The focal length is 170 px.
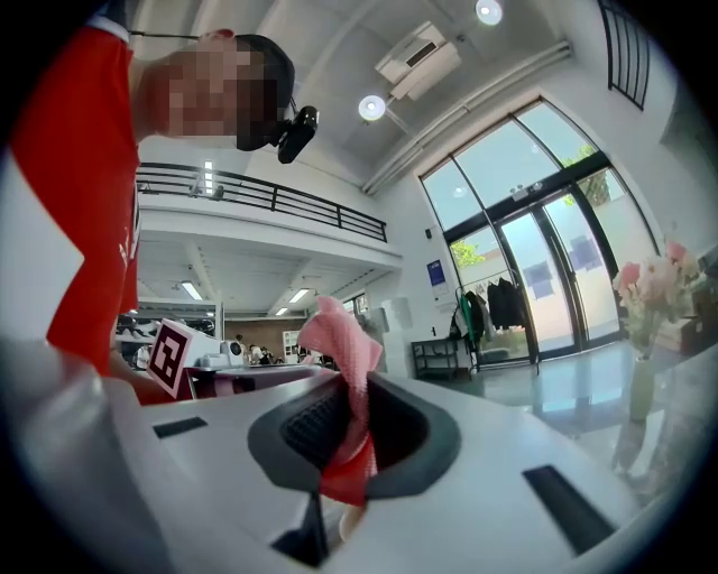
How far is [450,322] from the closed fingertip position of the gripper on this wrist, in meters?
3.101

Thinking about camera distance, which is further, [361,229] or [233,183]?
[361,229]

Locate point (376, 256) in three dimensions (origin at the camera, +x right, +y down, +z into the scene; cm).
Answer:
(31.0, -62.2, 324.3)

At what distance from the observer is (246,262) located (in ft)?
9.178

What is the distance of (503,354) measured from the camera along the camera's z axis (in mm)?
2262

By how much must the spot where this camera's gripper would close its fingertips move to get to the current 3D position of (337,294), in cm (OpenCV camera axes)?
(-76.3, 15.3, 541.7)

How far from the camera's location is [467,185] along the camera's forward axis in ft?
9.123

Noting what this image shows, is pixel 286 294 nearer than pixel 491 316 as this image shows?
No

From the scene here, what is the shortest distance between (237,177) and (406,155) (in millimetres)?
3499

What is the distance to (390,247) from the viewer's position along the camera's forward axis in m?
3.527

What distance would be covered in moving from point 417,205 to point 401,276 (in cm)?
161.0

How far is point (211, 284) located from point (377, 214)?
4394mm

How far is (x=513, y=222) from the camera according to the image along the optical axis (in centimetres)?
217.8

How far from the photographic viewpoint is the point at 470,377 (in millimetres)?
2212

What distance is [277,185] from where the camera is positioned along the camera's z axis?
2508 mm

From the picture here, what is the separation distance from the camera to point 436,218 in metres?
3.218

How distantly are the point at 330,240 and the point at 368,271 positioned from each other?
6.168 ft

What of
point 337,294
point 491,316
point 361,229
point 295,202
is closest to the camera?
point 491,316

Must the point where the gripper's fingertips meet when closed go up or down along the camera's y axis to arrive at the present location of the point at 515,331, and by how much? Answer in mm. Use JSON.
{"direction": "down", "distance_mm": 651}

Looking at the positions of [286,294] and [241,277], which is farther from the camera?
[286,294]

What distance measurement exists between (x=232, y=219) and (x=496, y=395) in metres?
3.854

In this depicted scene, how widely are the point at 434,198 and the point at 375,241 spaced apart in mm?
1740

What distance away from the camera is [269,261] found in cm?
295.2

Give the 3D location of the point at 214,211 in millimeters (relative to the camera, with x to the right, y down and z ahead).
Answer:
(-1759, -930, 1564)

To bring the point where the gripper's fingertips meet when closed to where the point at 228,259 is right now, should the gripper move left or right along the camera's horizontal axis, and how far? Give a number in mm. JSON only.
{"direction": "left", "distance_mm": 2347}

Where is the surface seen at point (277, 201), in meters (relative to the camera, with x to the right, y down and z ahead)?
(-1.386, -1.457, 2.486)

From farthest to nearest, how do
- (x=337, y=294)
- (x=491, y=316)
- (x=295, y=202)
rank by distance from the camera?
(x=337, y=294) → (x=295, y=202) → (x=491, y=316)
